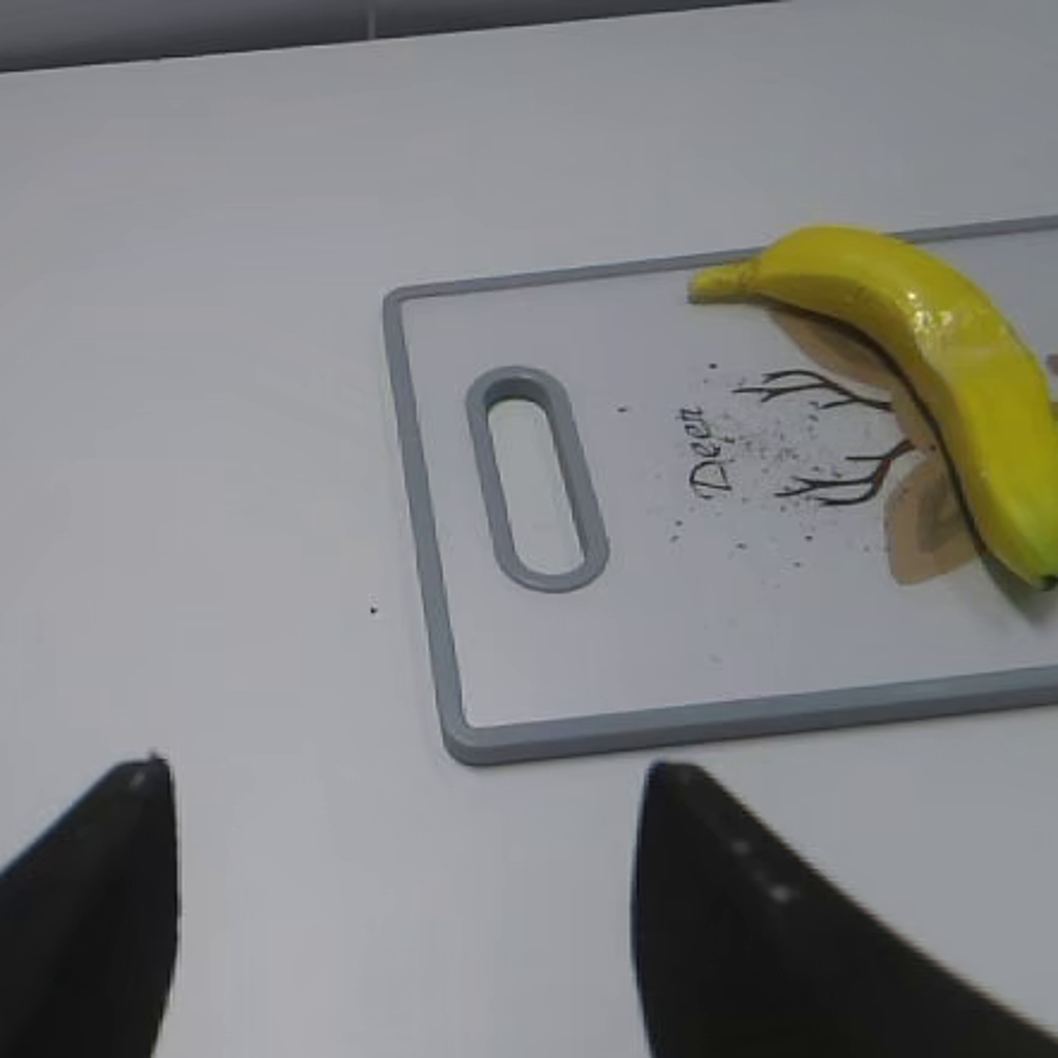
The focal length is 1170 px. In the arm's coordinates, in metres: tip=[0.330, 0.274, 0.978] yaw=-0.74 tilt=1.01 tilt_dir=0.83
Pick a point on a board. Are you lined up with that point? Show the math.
Board: pixel (570, 647)
Where the gripper would land, going straight down: below the picture
Offset right in the picture ≈ 0.057 m
Offset up in the picture ≈ 0.163 m
Picture right, in the arm's axes = (cos(yaw), sin(yaw)) = (cos(-0.74), sin(-0.74)) = (0.738, -0.674)
Picture up, in the arm's axes = (-sin(yaw), cos(yaw)) = (0.674, 0.738)
Move = offset right × picture right + offset up × picture up = 0.057 × (0.738, -0.674) + 0.163 × (0.674, 0.738) = (0.152, 0.082) m
Target = tip + move = (0.330, 0.274) + (0.152, 0.082) = (0.482, 0.356) m
Length of the move = √(0.152² + 0.082²) = 0.173 m
Lined up (within 0.02 m)? 0.173 ≥ 0.02, so no
